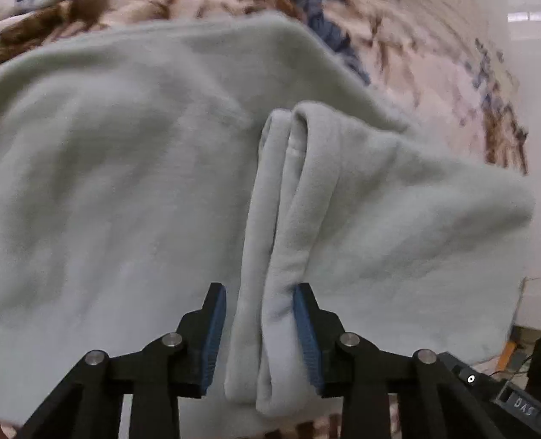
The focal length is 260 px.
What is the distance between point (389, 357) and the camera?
7.0 centimetres

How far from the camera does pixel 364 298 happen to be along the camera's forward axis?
14.3cm

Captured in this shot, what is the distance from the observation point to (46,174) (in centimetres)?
9.8

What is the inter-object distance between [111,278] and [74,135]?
80mm

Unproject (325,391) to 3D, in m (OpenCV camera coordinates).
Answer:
(0.017, 0.052, 0.066)

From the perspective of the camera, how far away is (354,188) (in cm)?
13.2

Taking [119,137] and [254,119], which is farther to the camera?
[254,119]

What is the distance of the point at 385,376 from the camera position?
63mm

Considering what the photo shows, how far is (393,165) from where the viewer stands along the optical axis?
0.138 meters

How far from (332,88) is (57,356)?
9.60 inches

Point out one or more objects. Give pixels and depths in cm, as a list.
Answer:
- pale green pants [94,205]: 11.7 cm

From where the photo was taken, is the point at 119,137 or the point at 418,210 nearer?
the point at 119,137

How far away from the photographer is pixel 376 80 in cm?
20.3

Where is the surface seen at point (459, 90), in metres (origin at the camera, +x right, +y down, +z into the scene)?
(0.258, -0.173, 0.253)

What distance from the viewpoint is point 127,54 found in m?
0.105

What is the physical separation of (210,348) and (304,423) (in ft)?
0.578

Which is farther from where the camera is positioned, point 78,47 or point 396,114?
point 396,114

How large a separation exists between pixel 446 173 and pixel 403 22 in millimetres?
225
